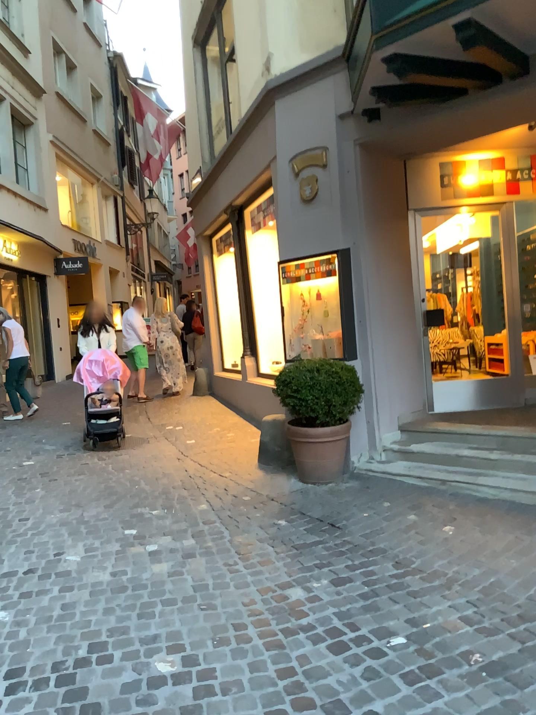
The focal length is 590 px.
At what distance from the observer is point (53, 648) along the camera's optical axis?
2.54 meters

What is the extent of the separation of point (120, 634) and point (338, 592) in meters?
1.05

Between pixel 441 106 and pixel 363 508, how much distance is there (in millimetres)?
3010

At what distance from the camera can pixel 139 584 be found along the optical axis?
10.2 feet

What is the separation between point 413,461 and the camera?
4.91m

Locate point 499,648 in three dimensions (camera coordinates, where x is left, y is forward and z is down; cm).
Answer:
(-94, 240, 121)

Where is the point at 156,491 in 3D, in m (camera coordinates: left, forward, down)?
(0.89, 4.77, 1.14)

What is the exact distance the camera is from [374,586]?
117 inches

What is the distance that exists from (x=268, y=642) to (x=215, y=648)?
225 mm

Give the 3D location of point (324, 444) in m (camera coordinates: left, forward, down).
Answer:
(-0.45, 4.73, 0.75)

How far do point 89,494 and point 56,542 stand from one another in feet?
3.23

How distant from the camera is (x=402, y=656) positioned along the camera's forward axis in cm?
238

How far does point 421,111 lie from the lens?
14.8ft

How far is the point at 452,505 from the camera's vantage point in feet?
13.6

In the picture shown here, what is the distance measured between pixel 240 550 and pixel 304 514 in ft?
2.39

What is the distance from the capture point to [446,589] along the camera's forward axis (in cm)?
292

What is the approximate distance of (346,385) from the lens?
15.5 feet
